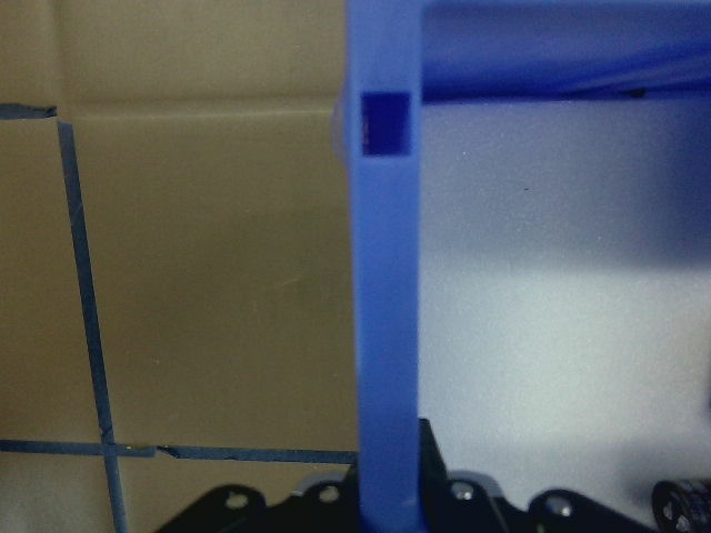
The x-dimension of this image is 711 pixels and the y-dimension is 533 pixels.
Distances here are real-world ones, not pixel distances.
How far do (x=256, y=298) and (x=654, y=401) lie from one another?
0.759 feet

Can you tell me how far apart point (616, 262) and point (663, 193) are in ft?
0.116

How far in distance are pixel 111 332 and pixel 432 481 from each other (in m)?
0.299

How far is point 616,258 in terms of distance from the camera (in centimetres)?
22.9

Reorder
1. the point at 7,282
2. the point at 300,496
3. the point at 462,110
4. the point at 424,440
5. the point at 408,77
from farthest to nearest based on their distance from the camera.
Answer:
the point at 7,282
the point at 462,110
the point at 424,440
the point at 300,496
the point at 408,77

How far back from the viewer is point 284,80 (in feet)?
1.006

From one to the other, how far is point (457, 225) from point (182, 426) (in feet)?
0.822

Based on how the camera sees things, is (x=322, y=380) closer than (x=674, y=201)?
No

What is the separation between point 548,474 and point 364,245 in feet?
0.710

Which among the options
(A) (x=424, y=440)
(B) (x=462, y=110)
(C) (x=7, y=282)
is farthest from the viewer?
(C) (x=7, y=282)

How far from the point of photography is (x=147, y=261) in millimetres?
338

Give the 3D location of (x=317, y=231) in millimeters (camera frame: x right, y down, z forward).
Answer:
(-27, -21, 323)

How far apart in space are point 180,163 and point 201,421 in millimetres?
176

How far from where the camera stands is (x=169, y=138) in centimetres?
32.0

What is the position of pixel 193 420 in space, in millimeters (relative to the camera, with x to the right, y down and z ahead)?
(-116, 108, 358)

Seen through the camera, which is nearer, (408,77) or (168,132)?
(408,77)

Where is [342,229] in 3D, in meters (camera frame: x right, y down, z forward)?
(-0.011, -0.023, 0.321)

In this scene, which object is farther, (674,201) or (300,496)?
(674,201)

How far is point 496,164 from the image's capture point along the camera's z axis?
222mm

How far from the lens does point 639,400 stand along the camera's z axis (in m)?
0.242

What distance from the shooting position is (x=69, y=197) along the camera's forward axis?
1.097 ft

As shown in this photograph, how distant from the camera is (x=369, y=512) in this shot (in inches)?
4.16

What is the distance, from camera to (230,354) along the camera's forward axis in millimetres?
346
